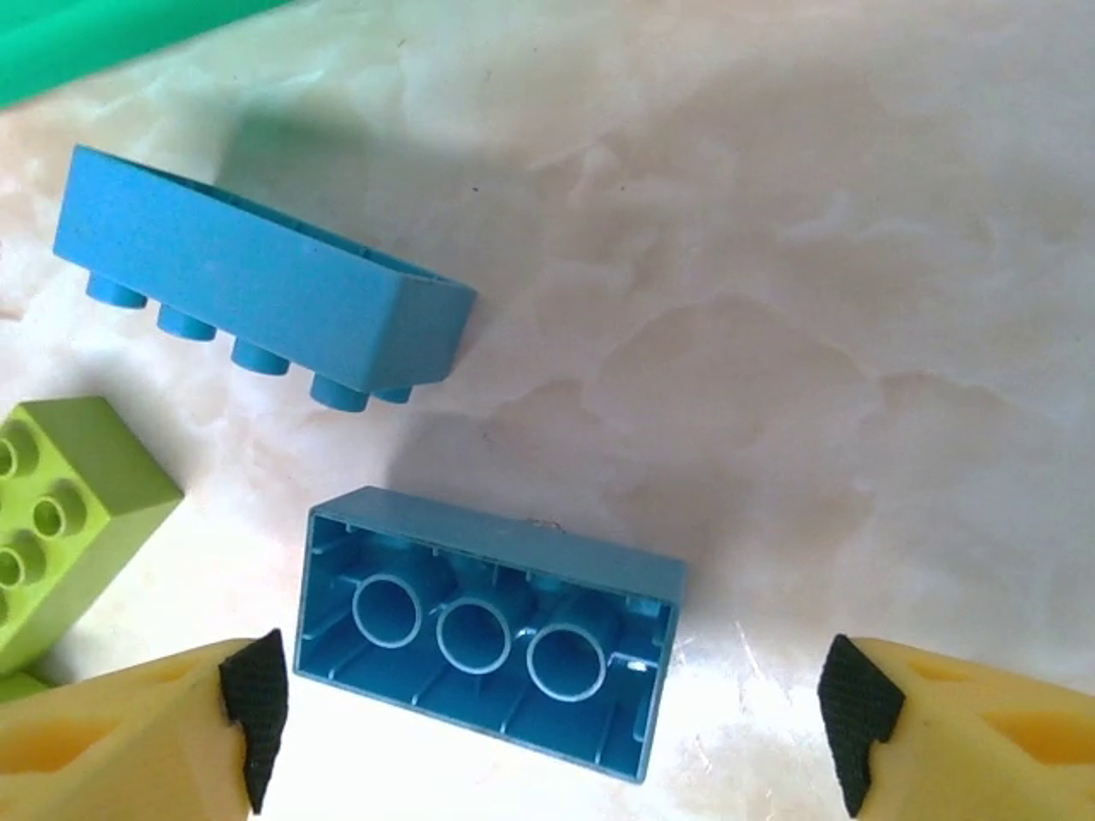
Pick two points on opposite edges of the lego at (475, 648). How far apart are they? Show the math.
Physical span ≈ 3.6 cm
Opposite edges: (456, 723), (510, 520)
Span in the image = √((510 − 456)² + (723 − 520)²) = 210 px
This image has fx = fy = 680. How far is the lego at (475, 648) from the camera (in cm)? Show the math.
Depth = focal length × physical span / span in the image = 680 × 3.6 / 210 = 11.7 cm
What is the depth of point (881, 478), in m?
0.114
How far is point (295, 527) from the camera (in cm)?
14.4
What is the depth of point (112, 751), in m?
0.062
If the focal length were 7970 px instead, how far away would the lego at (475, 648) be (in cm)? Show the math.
Depth = focal length × physical span / span in the image = 7970 × 3.6 / 210 = 136.6 cm
